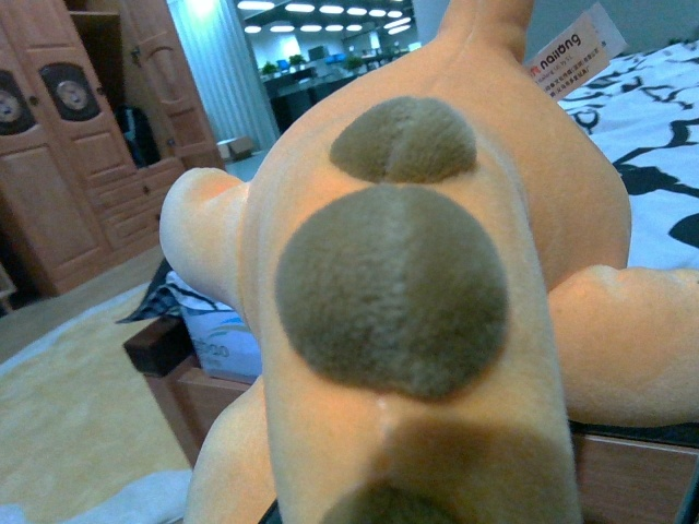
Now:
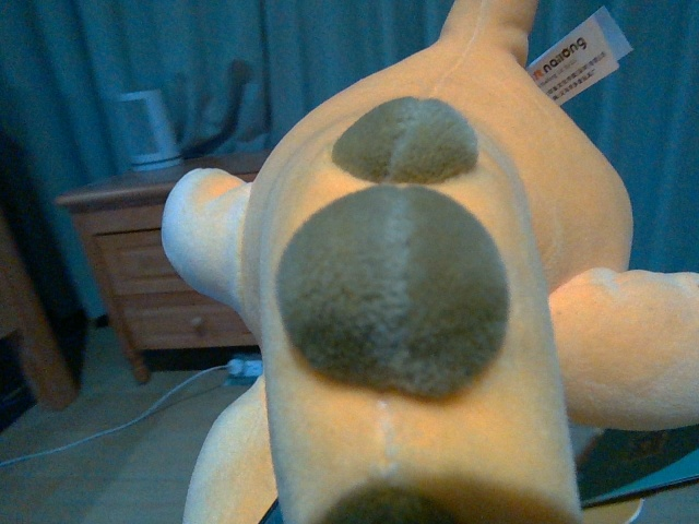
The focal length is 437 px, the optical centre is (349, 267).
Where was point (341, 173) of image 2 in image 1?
moved
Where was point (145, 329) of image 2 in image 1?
hidden
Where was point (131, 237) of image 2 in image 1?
hidden
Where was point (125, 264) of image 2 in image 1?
hidden
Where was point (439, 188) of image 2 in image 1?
moved
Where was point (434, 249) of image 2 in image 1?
moved
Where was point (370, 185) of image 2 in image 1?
moved
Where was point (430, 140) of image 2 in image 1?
moved
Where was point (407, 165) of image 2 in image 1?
moved
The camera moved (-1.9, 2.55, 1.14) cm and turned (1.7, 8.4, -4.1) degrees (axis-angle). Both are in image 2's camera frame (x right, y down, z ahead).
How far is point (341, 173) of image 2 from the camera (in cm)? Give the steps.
In image 1: it moved, so can't triangulate
Estimated depth ~ 6.6 cm
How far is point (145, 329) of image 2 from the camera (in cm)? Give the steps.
In image 1: hidden, so can't triangulate
Estimated depth ~ 104.9 cm
